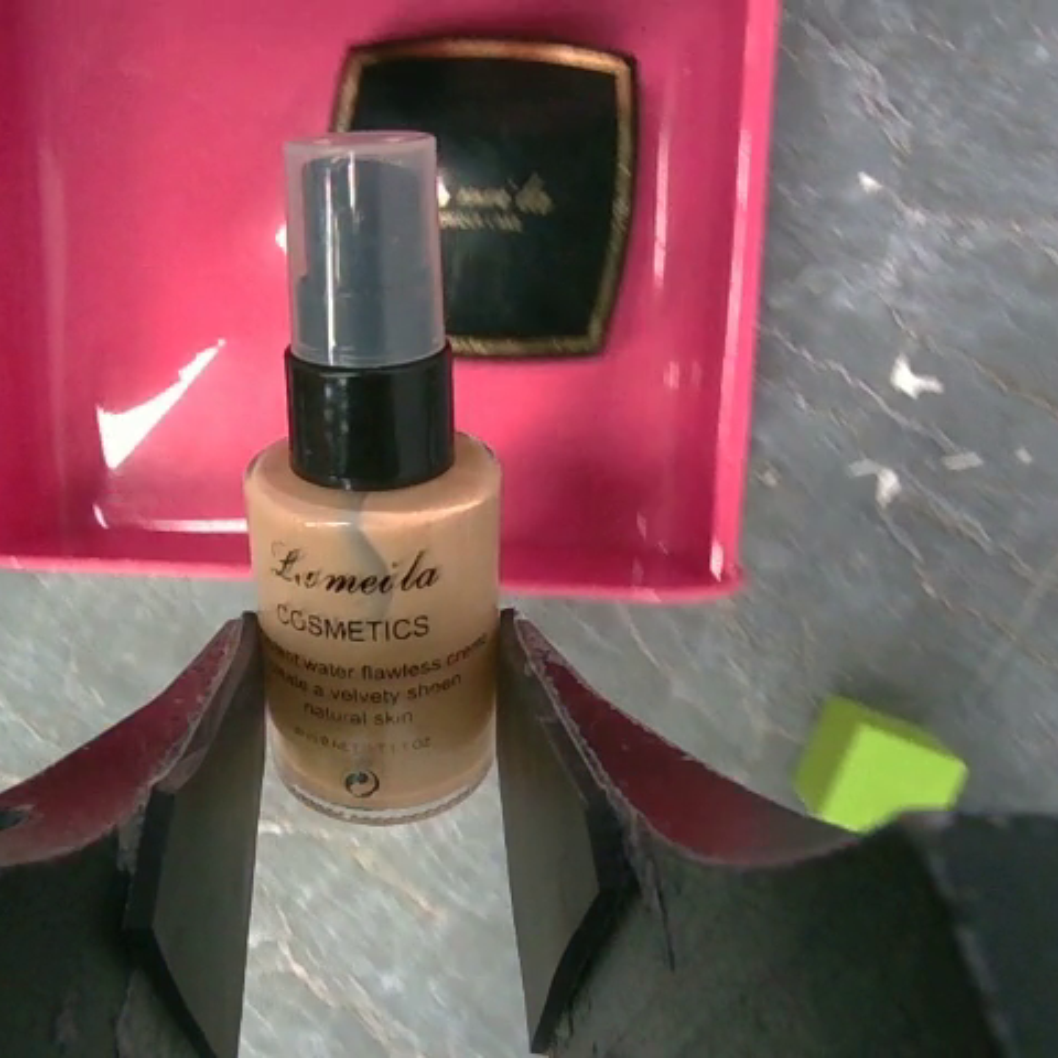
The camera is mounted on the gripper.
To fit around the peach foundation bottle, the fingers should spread 1.3 inches.
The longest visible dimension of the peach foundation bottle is 3.6 inches.
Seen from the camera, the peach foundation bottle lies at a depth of 4.9 inches.
